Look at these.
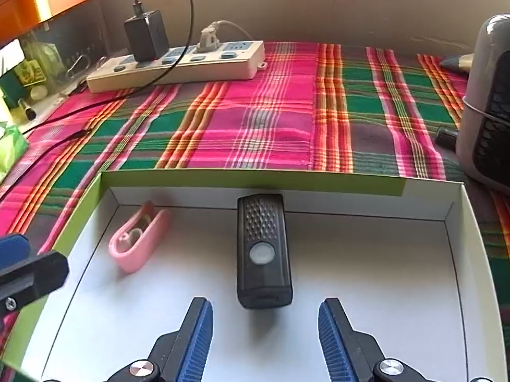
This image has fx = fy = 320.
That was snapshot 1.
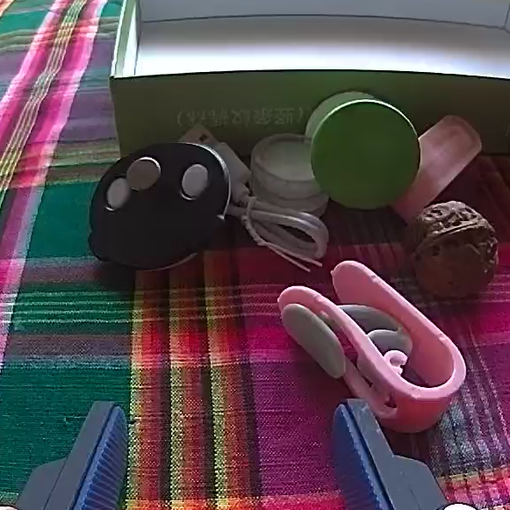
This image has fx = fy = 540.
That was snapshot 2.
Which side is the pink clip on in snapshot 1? left
